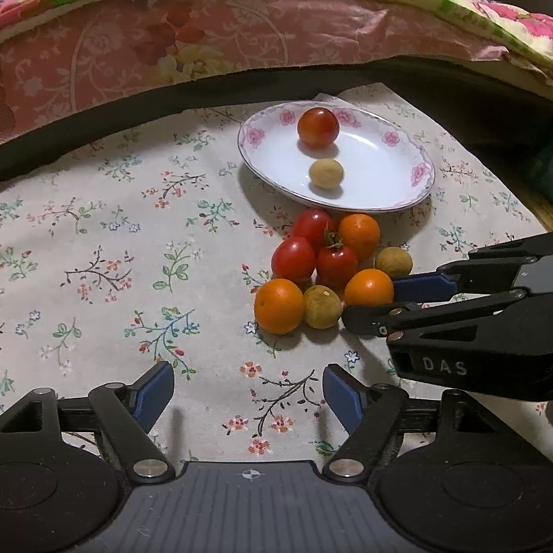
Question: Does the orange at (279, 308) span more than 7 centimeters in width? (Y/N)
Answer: N

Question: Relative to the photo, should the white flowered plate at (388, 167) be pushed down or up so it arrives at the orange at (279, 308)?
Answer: Down

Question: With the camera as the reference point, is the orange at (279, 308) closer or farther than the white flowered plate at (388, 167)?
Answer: Closer

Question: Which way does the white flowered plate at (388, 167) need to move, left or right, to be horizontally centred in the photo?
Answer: Left

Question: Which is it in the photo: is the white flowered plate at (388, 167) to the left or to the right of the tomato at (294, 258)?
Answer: Right

